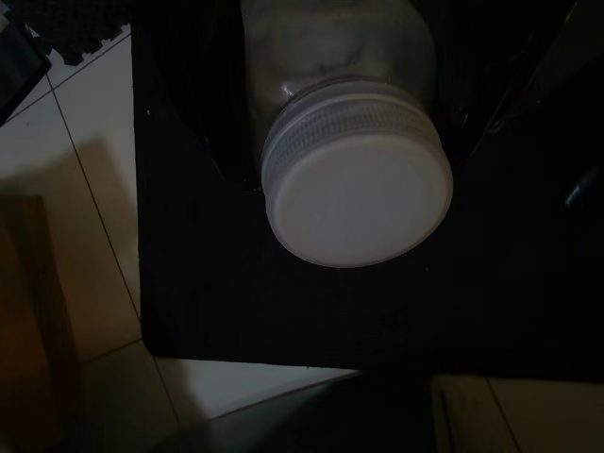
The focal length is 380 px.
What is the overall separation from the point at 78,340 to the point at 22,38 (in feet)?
2.254

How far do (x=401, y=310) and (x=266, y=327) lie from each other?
25.2 centimetres

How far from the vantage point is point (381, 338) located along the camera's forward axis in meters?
0.654

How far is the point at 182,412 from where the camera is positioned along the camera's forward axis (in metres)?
0.775

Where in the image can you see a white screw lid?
(359, 194)

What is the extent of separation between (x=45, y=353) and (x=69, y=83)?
58.4cm

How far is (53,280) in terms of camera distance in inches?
32.51

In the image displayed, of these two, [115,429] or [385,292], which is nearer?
[385,292]

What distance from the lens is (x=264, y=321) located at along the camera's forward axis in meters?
0.712

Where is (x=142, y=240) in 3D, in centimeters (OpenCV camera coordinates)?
(-33.9, 1.1, 78.9)

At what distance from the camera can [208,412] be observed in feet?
2.477

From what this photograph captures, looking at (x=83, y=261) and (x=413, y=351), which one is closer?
(x=413, y=351)

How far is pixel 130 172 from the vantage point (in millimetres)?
795

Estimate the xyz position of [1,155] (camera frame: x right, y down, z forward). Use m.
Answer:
(-0.729, -0.193, 0.897)

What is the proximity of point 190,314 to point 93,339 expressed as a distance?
0.256 meters

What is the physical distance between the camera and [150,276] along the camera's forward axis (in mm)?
784

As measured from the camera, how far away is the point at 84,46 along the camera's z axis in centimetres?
80.7
